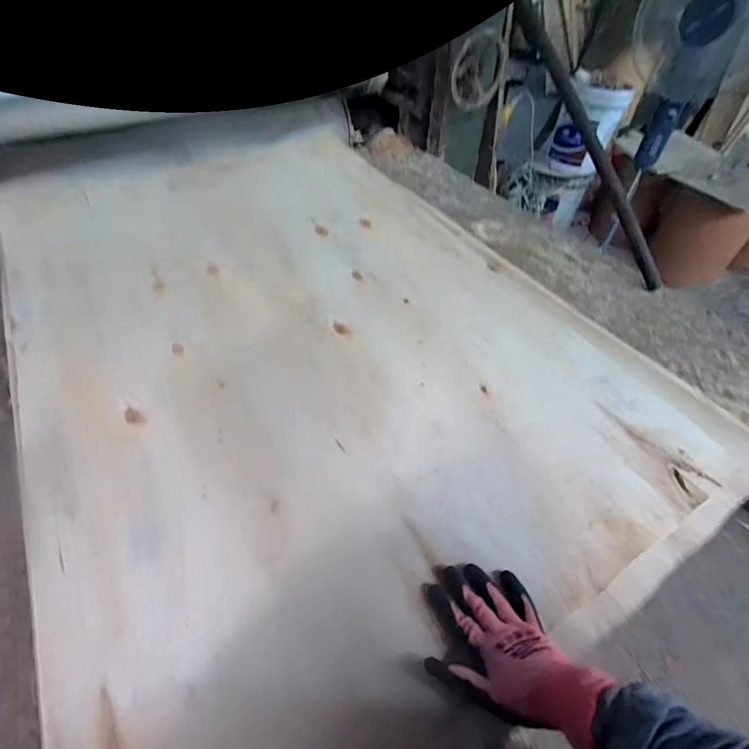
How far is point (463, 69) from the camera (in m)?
1.002
